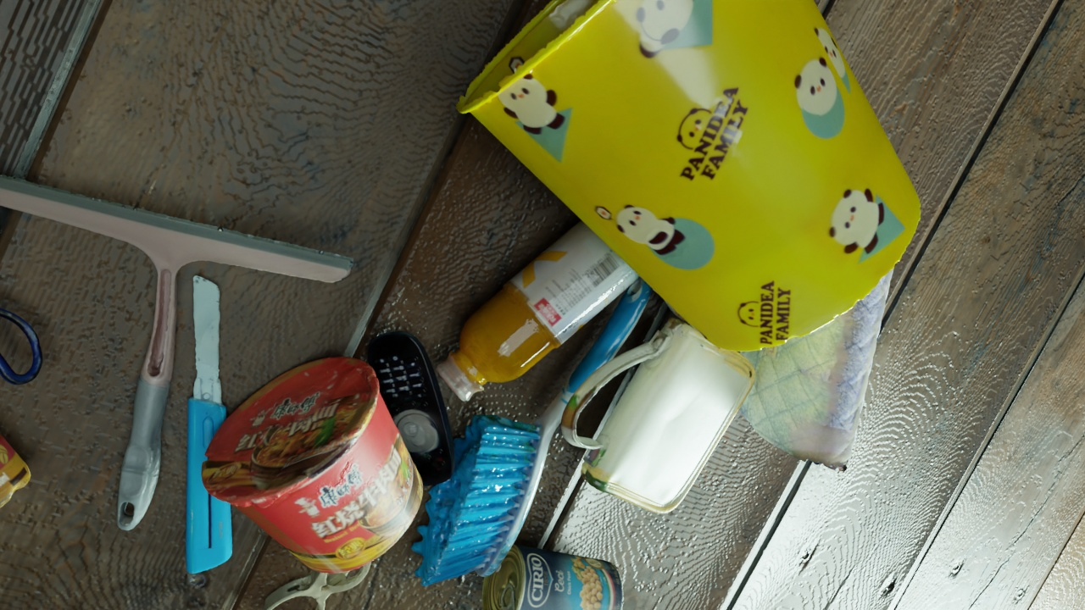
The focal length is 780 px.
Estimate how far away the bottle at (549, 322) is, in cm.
63.4
